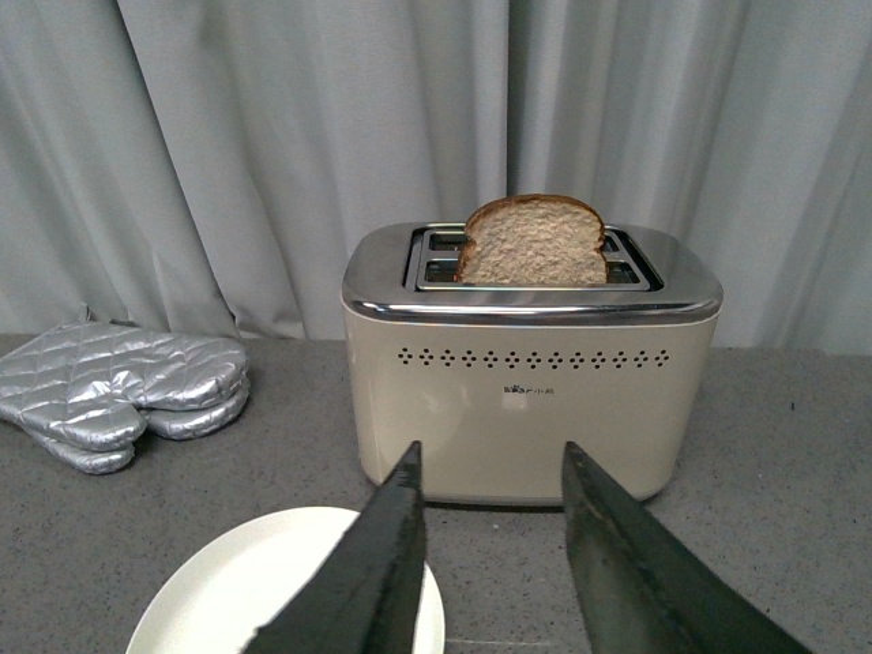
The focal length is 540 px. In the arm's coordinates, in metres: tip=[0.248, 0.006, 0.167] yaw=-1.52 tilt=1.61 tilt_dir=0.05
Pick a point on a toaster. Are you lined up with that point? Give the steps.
Toaster: at (492, 375)
Going straight down, the gripper lands: below the picture
Gap right in the picture ~ 0.024 m
Gap up in the picture ~ 0.210 m
Picture right, in the arm's axes = (cos(yaw), sin(yaw)) = (cos(-1.52), sin(-1.52)) = (0.051, -0.999)
Picture up, in the arm's axes = (-sin(yaw), cos(yaw)) = (0.999, 0.051)
Move = gap right * picture right + gap up * picture up = 0.024 * (0.051, -0.999) + 0.210 * (0.999, 0.051) = (0.211, -0.013) m
Target = tip + move = (0.248, 0.006) + (0.211, -0.013) = (0.459, -0.007) m
Length of the move = sqrt(0.211**2 + (-0.013)**2) = 0.211 m
Lined up (within 0.02 m)? 0.211 >= 0.02, so no
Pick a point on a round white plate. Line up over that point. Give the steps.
Round white plate: at (237, 582)
Going straight down, the gripper lands: below the picture
Gap right in the picture ~ -0.149 m
Gap up in the picture ~ 0.164 m
Picture right, in the arm's axes = (cos(yaw), sin(yaw)) = (cos(-1.52), sin(-1.52)) = (0.051, -0.999)
Picture up, in the arm's axes = (-sin(yaw), cos(yaw)) = (0.999, 0.051)
Move = gap right * picture right + gap up * picture up = -0.149 * (0.051, -0.999) + 0.164 * (0.999, 0.051) = (0.156, 0.157) m
Target = tip + move = (0.248, 0.006) + (0.156, 0.157) = (0.404, 0.163) m
Length of the move = sqrt(0.156**2 + 0.157**2) = 0.221 m
Lined up to begin with (within 0.02 m)? 0.221 >= 0.02, so no
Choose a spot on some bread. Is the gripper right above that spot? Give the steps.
Bread: at (525, 239)
Going straight down, the gripper lands: below the picture
Gap right in the picture ~ 0.047 m
Gap up in the picture ~ 0.253 m
Picture right, in the arm's axes = (cos(yaw), sin(yaw)) = (cos(-1.52), sin(-1.52)) = (0.051, -0.999)
Picture up, in the arm's axes = (-sin(yaw), cos(yaw)) = (0.999, 0.051)
Move = gap right * picture right + gap up * picture up = 0.047 * (0.051, -0.999) + 0.253 * (0.999, 0.051) = (0.255, -0.034) m
Target = tip + move = (0.248, 0.006) + (0.255, -0.034) = (0.503, -0.028) m
Length of the move = sqrt(0.255**2 + (-0.034)**2) = 0.257 m
Lined up (within 0.02 m)? 0.257 >= 0.02, so no
